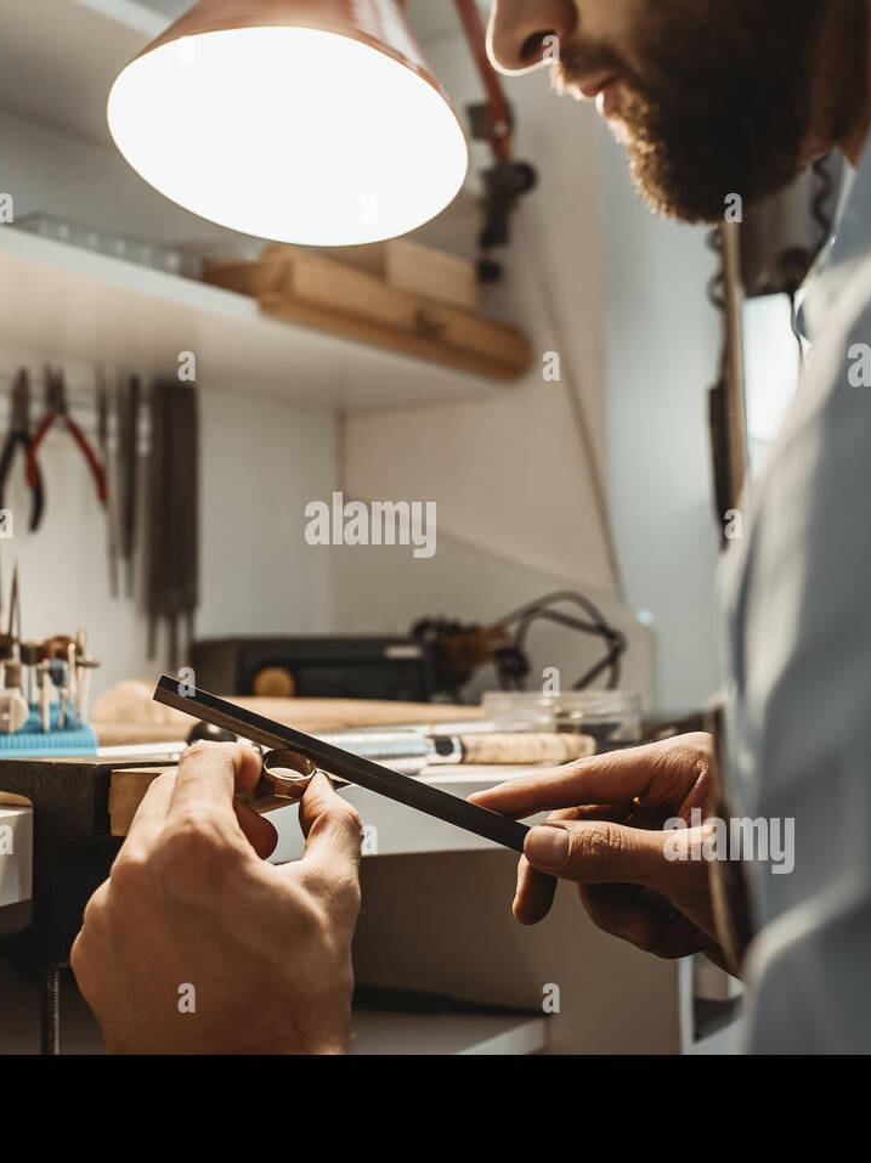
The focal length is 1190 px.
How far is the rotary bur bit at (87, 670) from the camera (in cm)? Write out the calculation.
Opposite edges: (83, 629), (83, 724)
Actual size across the line of sight ≈ 9.3 cm
Size in pixels = 724 − 629 = 95 px
Depth = focal length × actual size ÷ size in pixels = 1190 × 9.3 ÷ 95 = 116.5 cm
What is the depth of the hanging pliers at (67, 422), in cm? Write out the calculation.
Opposite edges: (54, 368), (33, 531)
Actual size across the line of sight ≈ 23.2 cm
Size in pixels = √((54 − 33)² + (531 − 368)²) = 164 px
Depth = focal length × actual size ÷ size in pixels = 1190 × 23.2 ÷ 164 = 168.3 cm
